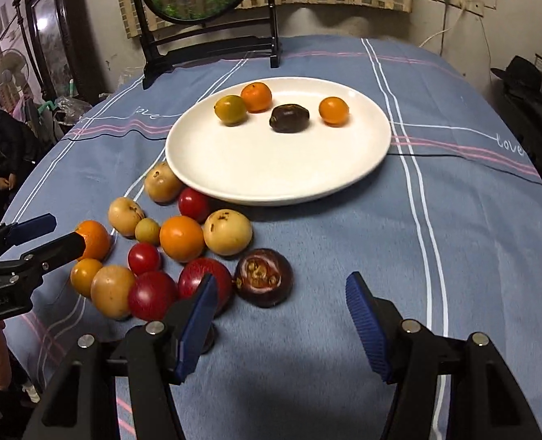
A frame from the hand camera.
Prompt: Camera distance of the spot at [160, 144] (m)?
Response: 0.331 m

Prompt: Camera distance of the spot at [304, 90] (m)?
Response: 0.334 m

Prompt: Camera distance of the spot at [311, 155] (m)?
Response: 0.263 m

Prompt: Camera distance of the spot at [448, 193] (m)?
Response: 0.206 m

Prompt: Camera distance of the spot at [462, 177] (m)?
Response: 0.212 m

